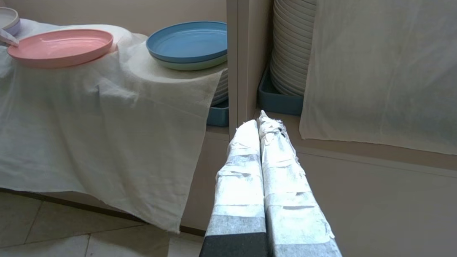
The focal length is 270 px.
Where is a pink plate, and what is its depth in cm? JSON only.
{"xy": [60, 46], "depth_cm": 59.1}
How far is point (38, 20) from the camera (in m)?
0.798
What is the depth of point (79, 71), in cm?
52.4
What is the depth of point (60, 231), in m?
0.789
